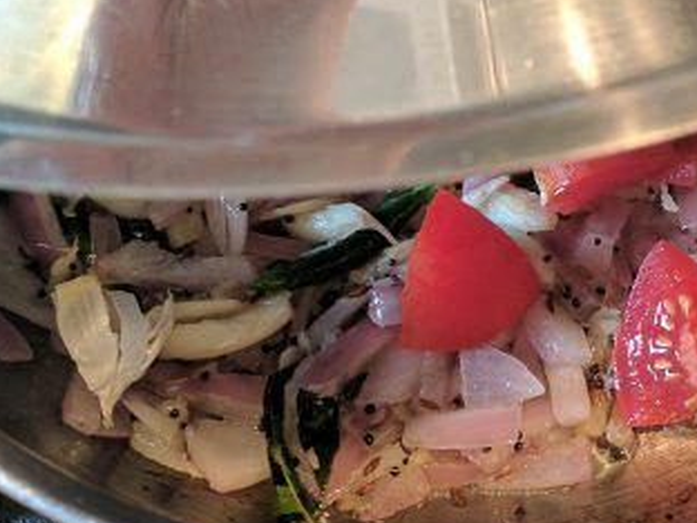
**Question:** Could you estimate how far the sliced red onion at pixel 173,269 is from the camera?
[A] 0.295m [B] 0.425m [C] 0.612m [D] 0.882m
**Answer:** B

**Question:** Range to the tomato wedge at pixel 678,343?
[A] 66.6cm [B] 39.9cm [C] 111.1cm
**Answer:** B

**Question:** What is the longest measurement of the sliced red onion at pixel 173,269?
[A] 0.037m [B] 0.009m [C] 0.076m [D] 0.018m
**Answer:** A

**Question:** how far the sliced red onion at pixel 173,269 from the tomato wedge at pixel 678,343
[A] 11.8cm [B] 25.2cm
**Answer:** A

